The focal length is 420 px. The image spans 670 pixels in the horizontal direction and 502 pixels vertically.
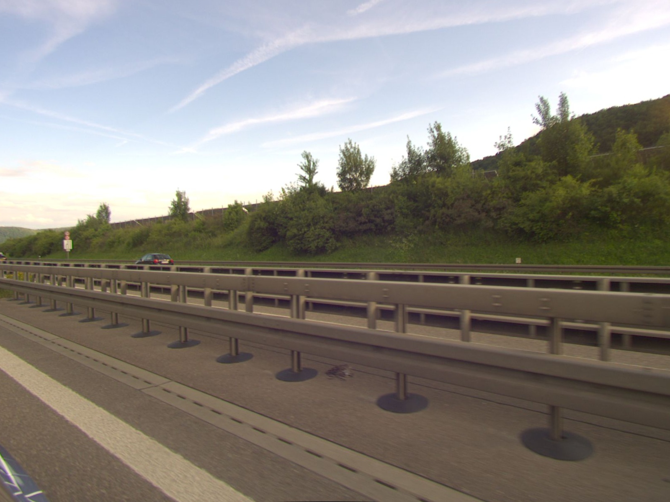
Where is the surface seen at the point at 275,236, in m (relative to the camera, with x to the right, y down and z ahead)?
(-5.95, -1.44, 41.64)

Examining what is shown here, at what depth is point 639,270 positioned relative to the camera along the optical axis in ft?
58.2

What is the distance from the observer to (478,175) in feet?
108

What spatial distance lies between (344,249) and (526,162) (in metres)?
14.7

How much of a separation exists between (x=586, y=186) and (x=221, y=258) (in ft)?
109

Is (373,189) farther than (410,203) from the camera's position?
Yes

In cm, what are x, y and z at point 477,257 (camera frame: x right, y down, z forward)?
(886, 37, 2616)

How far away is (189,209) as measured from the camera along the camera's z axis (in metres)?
62.5

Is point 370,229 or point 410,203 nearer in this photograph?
point 410,203

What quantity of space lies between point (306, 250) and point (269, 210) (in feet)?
21.1

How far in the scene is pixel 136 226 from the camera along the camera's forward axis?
246 feet

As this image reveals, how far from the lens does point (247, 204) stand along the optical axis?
55173mm

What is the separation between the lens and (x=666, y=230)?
21.0 meters

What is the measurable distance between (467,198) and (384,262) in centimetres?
716

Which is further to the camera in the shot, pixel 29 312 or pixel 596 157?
pixel 596 157

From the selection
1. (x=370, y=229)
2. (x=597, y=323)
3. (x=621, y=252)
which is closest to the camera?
(x=597, y=323)

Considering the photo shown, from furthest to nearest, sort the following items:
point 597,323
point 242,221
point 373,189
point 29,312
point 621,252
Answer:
point 242,221 → point 373,189 → point 621,252 → point 29,312 → point 597,323

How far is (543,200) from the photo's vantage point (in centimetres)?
2455

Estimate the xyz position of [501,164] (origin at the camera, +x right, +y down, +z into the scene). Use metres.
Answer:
(11.40, -5.81, 28.78)

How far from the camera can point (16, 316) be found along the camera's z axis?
10219 millimetres

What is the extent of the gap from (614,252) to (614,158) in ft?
23.4

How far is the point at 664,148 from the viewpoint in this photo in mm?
24217

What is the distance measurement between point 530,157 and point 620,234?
879 centimetres
